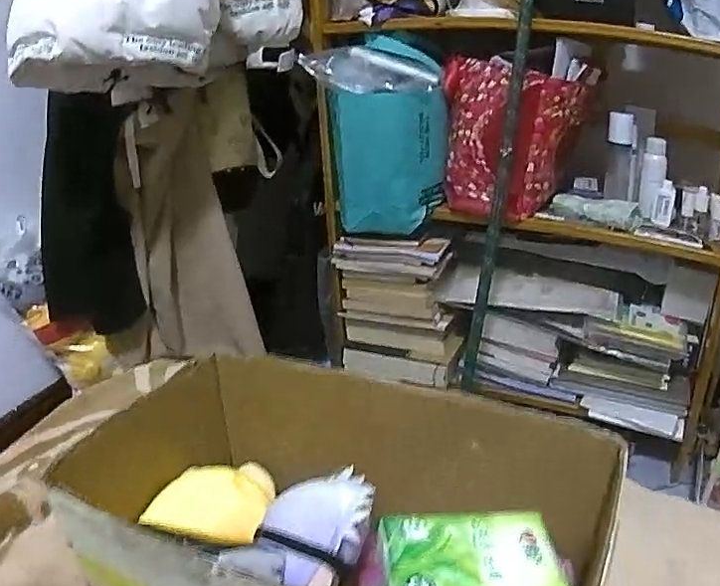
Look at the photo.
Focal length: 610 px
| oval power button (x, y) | Can't see any oval power button. |
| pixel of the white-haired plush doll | (x=316, y=525) |
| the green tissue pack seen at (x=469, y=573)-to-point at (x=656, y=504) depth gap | 0.161 meters. |
